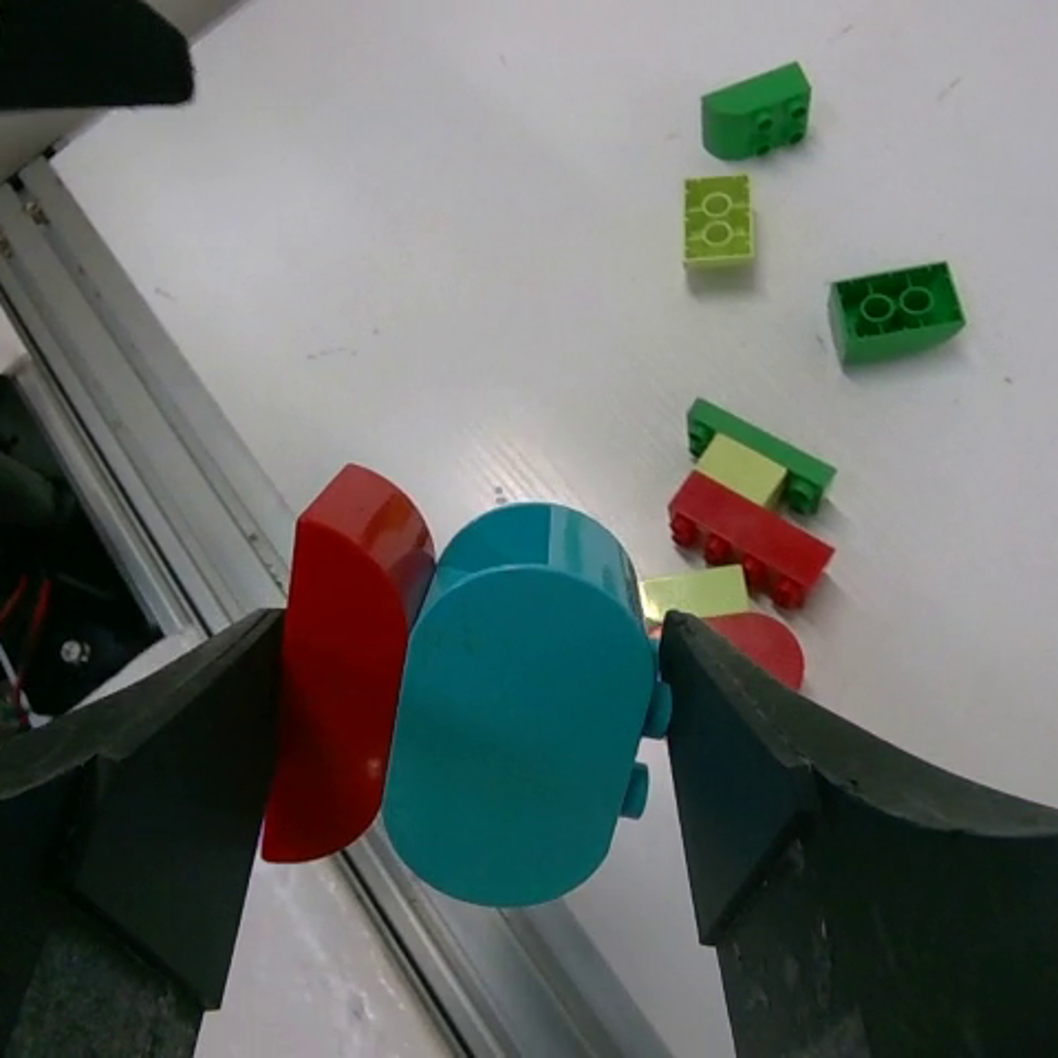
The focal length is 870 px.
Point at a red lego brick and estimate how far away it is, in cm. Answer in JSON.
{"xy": [362, 560], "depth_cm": 12.8}
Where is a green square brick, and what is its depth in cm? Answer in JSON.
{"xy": [715, 199], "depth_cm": 40.2}
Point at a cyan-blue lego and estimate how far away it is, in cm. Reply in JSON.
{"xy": [534, 693], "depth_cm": 13.1}
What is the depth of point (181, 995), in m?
0.100
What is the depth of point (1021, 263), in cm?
37.9
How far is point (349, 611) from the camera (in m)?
0.131
